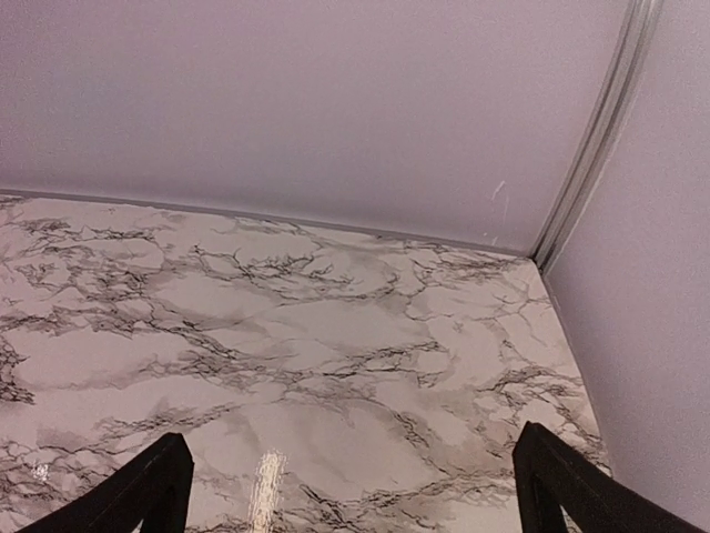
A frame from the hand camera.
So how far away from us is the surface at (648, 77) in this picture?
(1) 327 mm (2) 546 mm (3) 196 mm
1
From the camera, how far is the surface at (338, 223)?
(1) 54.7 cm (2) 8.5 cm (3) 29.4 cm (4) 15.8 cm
1
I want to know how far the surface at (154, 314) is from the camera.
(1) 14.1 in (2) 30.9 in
1
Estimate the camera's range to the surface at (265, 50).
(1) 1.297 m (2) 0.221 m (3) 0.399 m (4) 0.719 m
3
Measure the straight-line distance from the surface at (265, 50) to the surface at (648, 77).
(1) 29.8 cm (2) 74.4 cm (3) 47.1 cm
3
